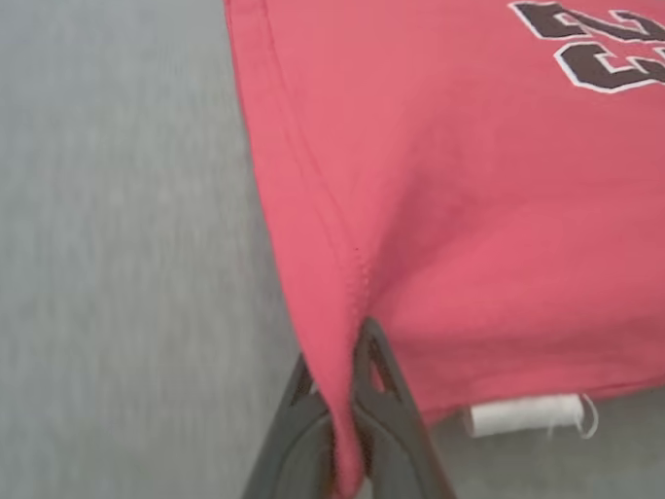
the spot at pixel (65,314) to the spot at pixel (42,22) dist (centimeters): 16
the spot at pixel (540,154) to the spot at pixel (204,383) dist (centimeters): 13
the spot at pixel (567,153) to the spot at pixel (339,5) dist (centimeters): 13
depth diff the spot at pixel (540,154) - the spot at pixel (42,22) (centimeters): -6
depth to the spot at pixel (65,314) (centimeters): 13
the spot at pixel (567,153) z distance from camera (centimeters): 17
